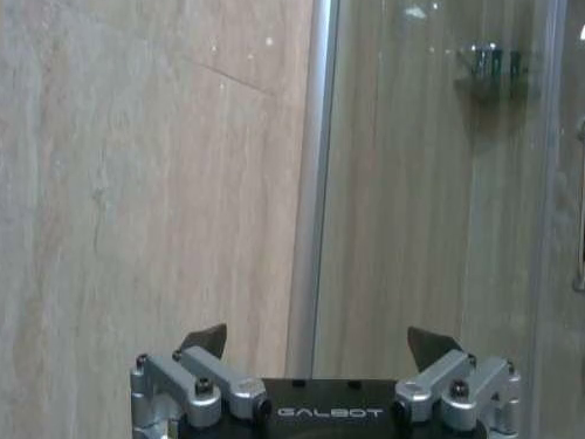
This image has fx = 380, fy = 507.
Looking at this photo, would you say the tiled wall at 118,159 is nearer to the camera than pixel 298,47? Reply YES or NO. YES.
